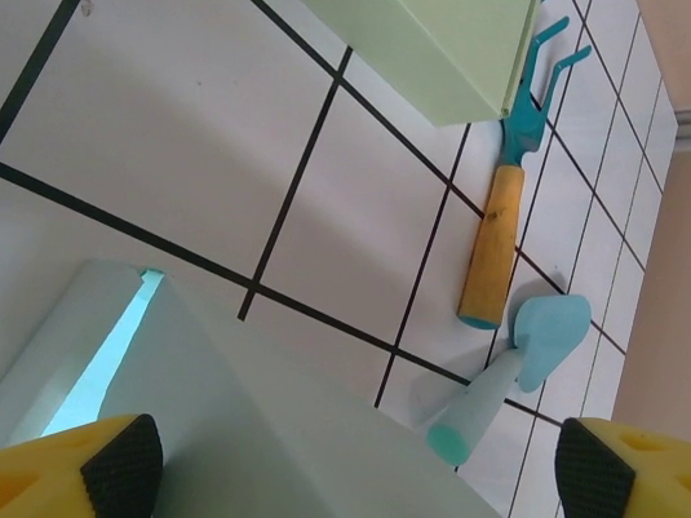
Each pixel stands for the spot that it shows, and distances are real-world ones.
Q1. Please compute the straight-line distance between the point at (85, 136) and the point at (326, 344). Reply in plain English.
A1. A straight line from the point at (85, 136) to the point at (326, 344) would be 13.3 centimeters long.

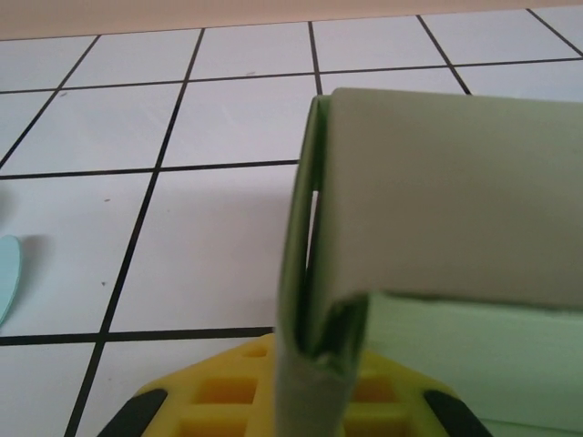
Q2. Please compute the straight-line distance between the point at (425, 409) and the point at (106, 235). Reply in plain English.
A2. A straight line from the point at (425, 409) to the point at (106, 235) would be 16.6 centimeters long.

